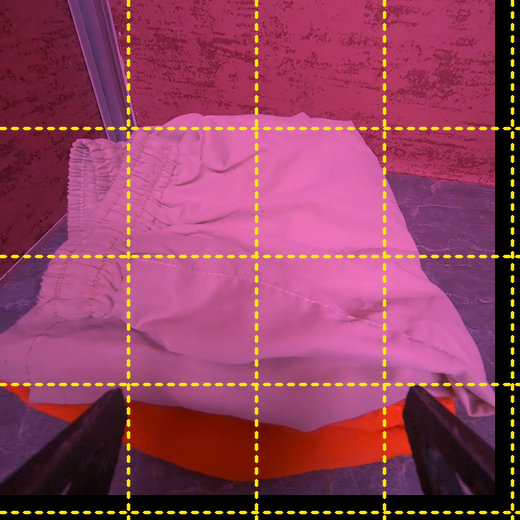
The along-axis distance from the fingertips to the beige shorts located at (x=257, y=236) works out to 0.130 m.
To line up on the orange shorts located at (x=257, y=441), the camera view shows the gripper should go down.
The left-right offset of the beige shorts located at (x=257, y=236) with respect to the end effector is 0.003 m left.
